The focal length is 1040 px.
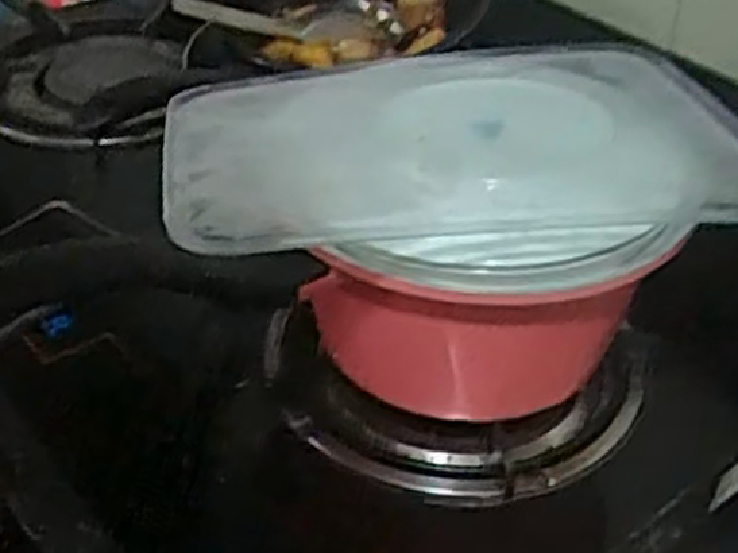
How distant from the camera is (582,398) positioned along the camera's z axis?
536 millimetres

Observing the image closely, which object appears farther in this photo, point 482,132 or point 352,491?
point 352,491

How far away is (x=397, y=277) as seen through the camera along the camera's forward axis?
16.01 inches

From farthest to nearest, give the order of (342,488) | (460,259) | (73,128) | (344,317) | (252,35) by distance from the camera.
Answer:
(73,128), (252,35), (342,488), (344,317), (460,259)

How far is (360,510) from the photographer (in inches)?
21.17

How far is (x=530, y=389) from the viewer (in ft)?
1.596

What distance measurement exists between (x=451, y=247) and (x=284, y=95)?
14.7 centimetres

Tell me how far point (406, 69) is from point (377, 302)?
13.7 cm

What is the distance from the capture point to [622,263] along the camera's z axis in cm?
41.8

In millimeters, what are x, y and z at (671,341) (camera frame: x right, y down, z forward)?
(153, 33, 525)

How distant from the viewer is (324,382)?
1.756ft

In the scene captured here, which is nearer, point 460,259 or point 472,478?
point 460,259

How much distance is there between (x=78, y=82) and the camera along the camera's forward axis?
82.2cm

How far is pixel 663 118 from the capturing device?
0.478 metres

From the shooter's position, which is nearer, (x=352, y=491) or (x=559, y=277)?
(x=559, y=277)

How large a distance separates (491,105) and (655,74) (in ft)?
0.330

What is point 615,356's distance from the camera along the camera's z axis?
524mm

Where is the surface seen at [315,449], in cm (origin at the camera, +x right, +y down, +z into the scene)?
(-2.7, 8.7, 52.2)

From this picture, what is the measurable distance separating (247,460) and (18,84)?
0.410m

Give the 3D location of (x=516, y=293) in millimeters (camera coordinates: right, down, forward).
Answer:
(58, 7, 410)

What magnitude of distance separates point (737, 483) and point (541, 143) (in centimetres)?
24.0

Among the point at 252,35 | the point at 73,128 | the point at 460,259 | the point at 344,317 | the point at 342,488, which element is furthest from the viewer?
the point at 73,128
